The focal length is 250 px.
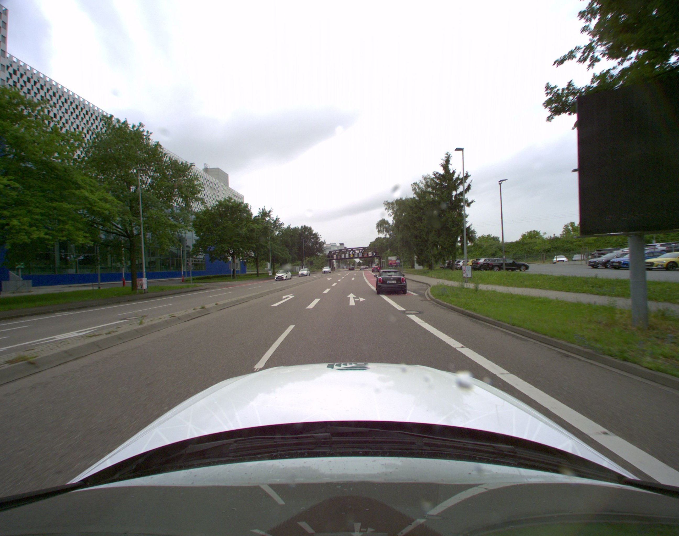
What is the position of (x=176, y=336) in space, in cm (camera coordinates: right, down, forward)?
(-384, 158, 583)

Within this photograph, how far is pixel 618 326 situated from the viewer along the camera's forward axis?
204 inches

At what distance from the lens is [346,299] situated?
12011mm

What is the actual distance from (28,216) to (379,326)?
66.4ft

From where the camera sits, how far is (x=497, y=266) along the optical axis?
85.1 ft

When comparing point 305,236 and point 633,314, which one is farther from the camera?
point 305,236

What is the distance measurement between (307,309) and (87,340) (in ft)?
18.4

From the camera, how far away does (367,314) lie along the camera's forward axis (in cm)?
818

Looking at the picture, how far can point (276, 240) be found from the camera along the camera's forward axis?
55565mm

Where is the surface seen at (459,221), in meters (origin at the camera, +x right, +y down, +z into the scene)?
(11.94, -4.67, 26.34)

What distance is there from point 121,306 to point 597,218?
18969mm

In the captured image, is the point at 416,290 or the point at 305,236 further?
the point at 305,236

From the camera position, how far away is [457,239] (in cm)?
2705

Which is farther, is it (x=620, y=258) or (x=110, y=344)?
(x=620, y=258)

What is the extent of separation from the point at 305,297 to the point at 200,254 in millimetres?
37078

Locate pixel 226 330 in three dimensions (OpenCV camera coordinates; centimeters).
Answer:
(-293, 158, 633)

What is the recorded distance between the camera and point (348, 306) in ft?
32.7

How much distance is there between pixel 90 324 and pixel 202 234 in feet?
121

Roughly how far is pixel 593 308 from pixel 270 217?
205 ft

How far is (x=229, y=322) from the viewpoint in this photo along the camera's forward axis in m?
7.35

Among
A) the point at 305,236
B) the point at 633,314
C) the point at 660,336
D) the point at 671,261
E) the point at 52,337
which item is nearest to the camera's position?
the point at 660,336

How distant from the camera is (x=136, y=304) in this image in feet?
46.5

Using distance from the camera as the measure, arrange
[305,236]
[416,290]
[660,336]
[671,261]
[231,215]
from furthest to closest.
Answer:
[305,236], [231,215], [671,261], [416,290], [660,336]
